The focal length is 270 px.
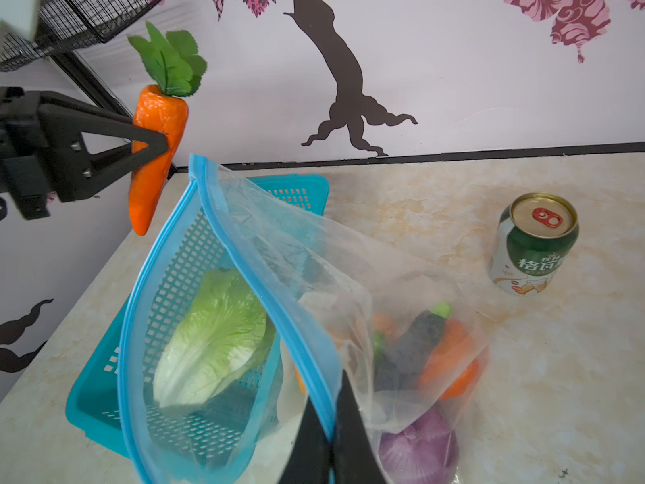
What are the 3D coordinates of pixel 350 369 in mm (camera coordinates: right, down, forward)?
(16, 64, 150)

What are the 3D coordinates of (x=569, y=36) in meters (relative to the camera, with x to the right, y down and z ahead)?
(0.335, -0.260, 0.345)

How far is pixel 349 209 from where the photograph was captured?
0.494 m

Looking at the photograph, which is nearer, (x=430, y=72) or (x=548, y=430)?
(x=548, y=430)

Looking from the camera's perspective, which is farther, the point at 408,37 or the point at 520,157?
the point at 520,157

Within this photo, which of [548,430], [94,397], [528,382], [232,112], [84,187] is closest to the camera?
[84,187]

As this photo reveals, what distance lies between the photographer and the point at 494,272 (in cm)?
32.7

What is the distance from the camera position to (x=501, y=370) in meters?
0.297

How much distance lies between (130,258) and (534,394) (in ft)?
2.446

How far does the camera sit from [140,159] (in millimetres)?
244

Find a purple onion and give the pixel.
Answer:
(419, 448)

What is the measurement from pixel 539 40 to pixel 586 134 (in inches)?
6.72

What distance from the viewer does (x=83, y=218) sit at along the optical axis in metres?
0.655

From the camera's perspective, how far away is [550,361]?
0.287 m

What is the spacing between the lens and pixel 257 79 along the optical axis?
20.64 inches

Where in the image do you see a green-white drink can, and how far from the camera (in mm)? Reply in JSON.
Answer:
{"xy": [533, 243], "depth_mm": 252}

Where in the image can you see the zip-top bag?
(332, 269)

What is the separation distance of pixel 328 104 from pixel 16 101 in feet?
1.419

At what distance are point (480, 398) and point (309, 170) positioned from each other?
1.544 ft

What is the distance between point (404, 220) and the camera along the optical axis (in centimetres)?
44.2
